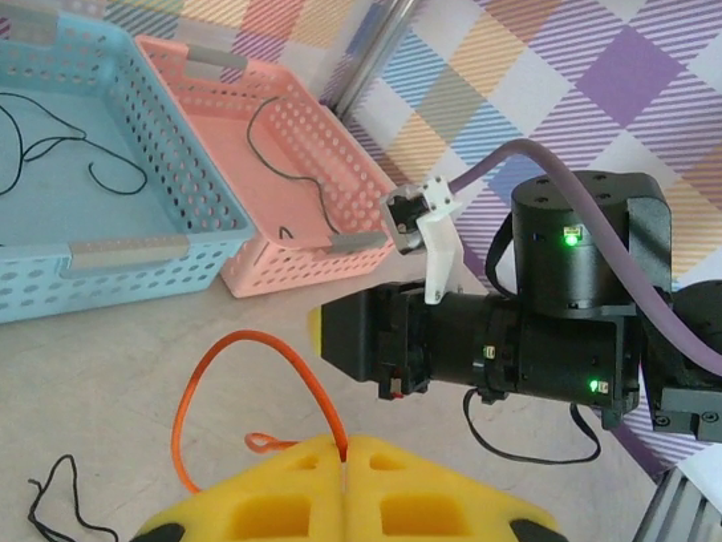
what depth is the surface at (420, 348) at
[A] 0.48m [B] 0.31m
[B]
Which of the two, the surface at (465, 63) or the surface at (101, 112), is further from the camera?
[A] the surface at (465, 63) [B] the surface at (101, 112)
[A]
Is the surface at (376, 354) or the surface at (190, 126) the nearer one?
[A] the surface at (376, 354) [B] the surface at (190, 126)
[A]
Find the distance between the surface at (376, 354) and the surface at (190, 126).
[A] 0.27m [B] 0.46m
[A]
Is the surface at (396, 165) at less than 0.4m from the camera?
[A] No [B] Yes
[A]
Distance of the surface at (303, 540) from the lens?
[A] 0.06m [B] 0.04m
[A]
